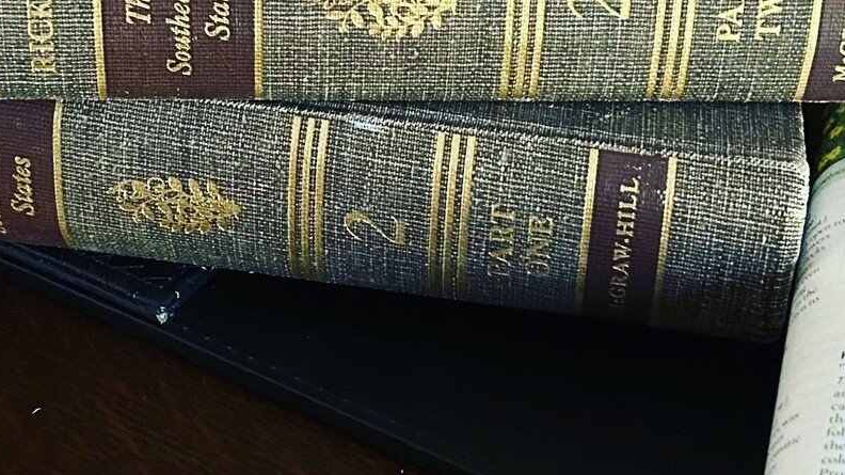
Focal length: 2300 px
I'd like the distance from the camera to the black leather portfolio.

Approx. 506 millimeters

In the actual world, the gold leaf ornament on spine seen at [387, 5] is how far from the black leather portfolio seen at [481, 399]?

Approx. 89 millimeters

